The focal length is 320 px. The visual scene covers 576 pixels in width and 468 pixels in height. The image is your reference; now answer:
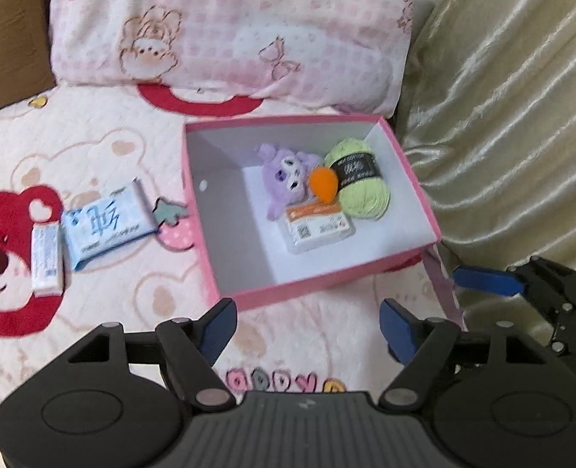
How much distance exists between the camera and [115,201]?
1.203ft

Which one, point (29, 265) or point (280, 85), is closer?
point (29, 265)

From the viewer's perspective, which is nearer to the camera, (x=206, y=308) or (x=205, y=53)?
(x=206, y=308)

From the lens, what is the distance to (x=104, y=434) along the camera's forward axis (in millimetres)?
45

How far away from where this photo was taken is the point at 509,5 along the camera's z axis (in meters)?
0.455

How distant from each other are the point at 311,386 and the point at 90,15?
0.609 meters

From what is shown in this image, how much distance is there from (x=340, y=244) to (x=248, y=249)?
0.132 m

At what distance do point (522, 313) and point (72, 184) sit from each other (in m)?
0.915

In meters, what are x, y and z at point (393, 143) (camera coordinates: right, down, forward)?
(0.148, -0.129, 0.424)

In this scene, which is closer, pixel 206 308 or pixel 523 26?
pixel 206 308

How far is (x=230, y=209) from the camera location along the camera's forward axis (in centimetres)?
42.9

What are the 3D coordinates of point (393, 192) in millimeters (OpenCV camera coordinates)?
(152, -61, 446)

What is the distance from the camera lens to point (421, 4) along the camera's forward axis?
61.8 centimetres

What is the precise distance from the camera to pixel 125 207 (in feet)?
1.216

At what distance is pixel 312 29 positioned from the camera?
43.8cm

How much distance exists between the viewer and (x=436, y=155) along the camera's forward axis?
79.0 centimetres

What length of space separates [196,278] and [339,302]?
0.188 meters

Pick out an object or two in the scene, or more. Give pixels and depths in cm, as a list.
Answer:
- slim white packet [47, 261]: 31.0 cm
- blue tissue pack [108, 224]: 35.6 cm
- bed [86, 136]: 39.9 cm
